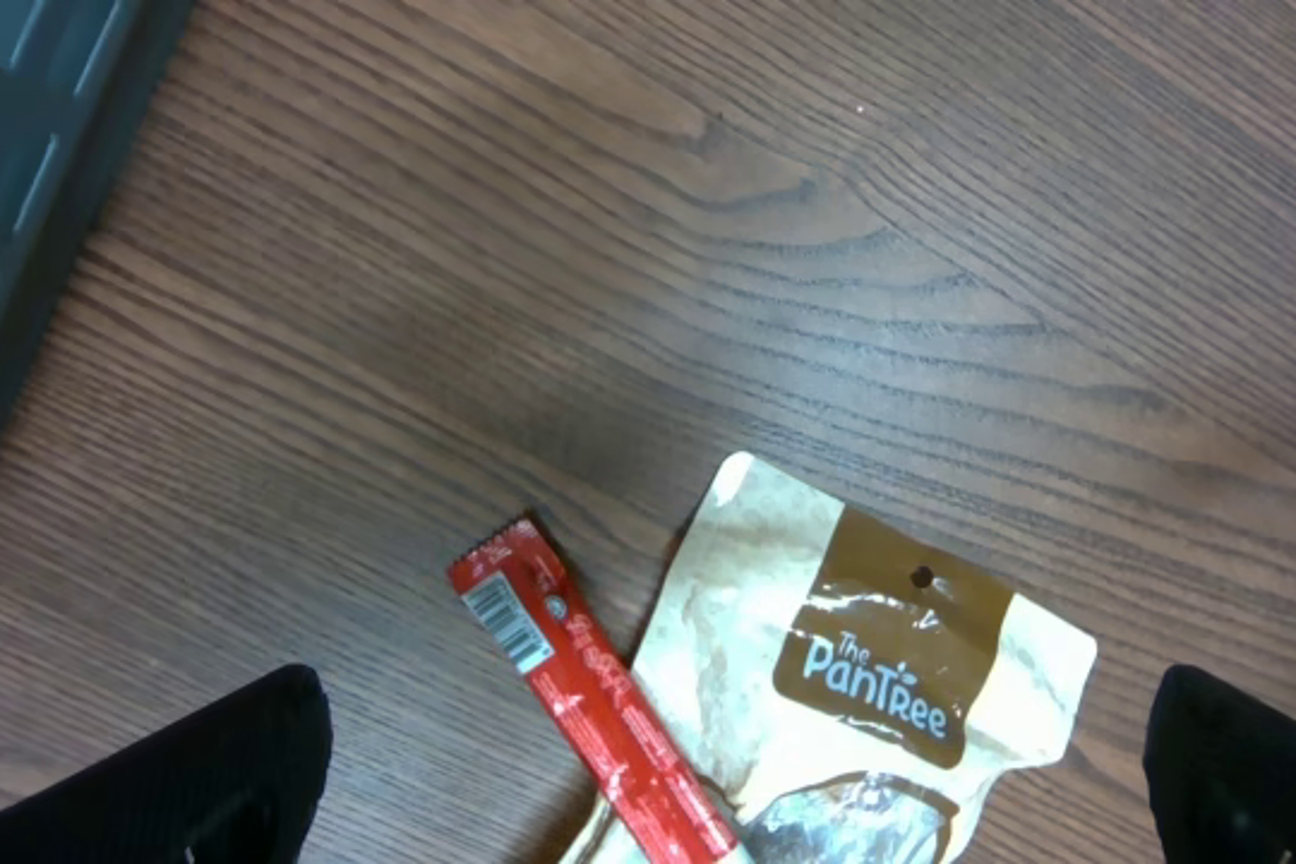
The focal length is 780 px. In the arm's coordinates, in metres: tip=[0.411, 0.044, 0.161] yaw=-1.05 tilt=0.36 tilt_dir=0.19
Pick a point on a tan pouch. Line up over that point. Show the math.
Tan pouch: pixel (858, 680)
Where the gripper would land: (660, 478)
Error right in the picture ≈ 0.063 m
Error up in the picture ≈ -0.063 m
Picture right, in the arm's axes = (cos(yaw), sin(yaw)) = (cos(-1.05), sin(-1.05)) = (0.498, -0.867)
Picture up, in the arm's axes = (-sin(yaw), cos(yaw)) = (0.867, 0.498)
Move = error right × picture right + error up × picture up = 0.063 × (0.498, -0.867) + (-0.063) × (0.867, 0.498) = (-0.023, -0.086) m
Goal = tip + move = (0.411, 0.044) + (-0.023, -0.086) = (0.388, -0.042) m
Length of the move = √((-0.023)² + (-0.086)²) = 0.089 m
Lined up to begin with (within 0.02 m)? 0.089 ≥ 0.02, so no
